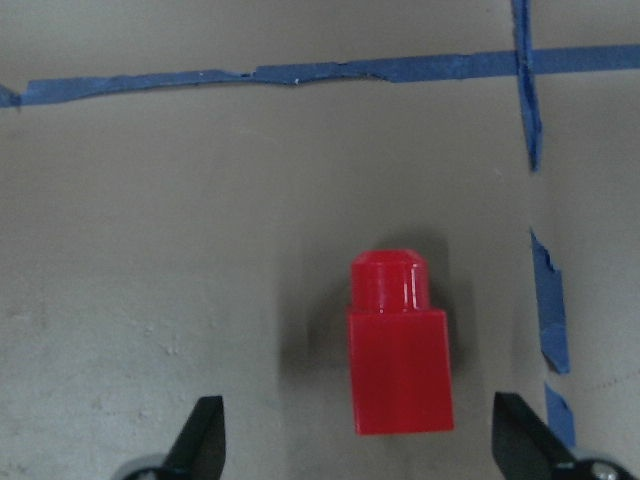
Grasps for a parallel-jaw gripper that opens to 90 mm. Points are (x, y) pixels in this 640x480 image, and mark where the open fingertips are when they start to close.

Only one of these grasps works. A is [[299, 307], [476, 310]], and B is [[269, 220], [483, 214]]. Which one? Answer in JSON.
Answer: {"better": "A", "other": "misses"}

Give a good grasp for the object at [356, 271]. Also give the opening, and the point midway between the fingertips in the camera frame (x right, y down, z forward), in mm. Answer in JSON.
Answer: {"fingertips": [[313, 338], [460, 326]], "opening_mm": 54, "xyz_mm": [24, 34, 171]}

